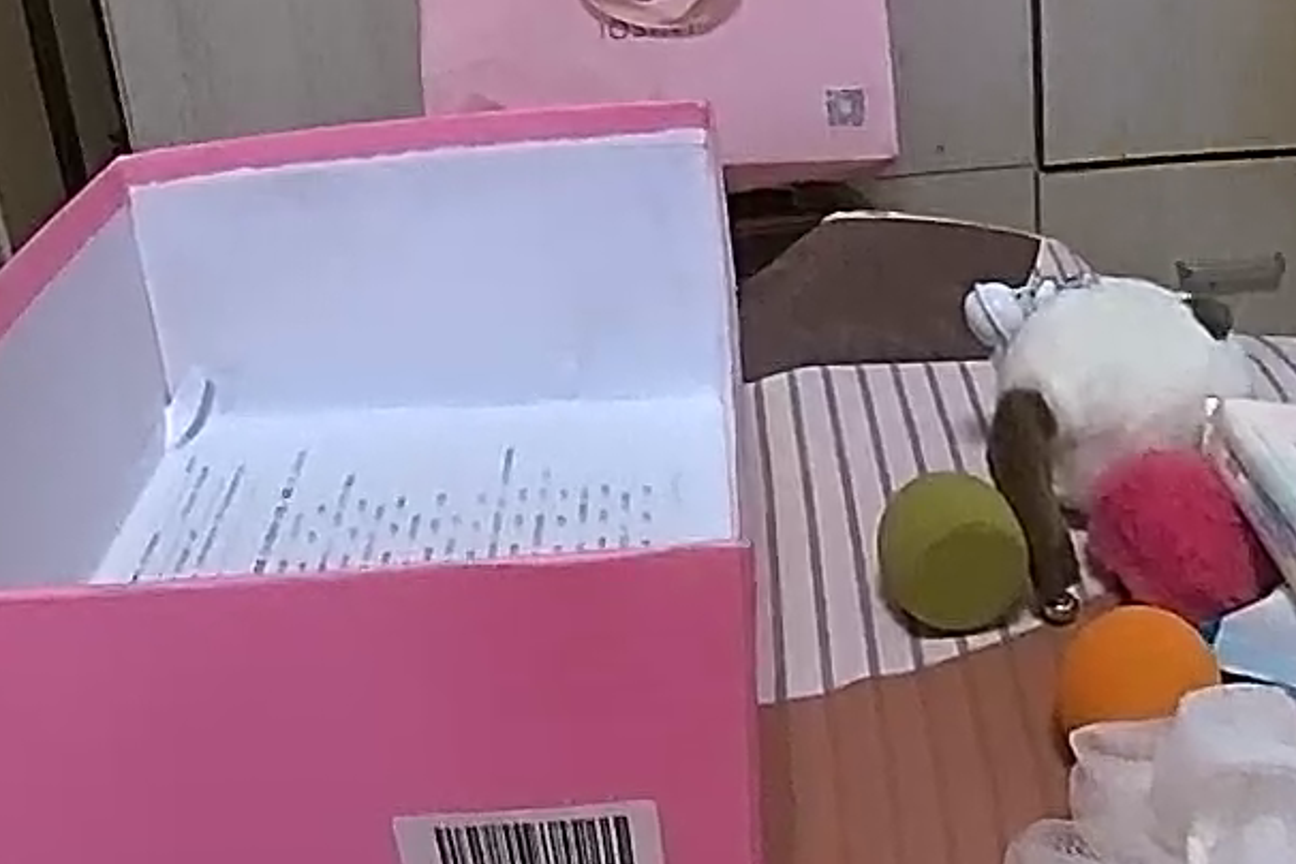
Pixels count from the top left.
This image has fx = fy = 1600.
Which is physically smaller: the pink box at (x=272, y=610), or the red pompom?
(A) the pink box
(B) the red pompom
(B)
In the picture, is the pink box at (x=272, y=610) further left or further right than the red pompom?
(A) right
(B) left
(B)
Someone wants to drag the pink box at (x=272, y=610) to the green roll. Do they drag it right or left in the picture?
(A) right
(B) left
(A)
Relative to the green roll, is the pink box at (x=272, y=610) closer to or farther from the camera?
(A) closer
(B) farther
(A)
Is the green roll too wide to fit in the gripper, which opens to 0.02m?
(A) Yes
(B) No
(A)
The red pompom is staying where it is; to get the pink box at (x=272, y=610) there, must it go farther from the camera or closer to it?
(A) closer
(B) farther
(B)
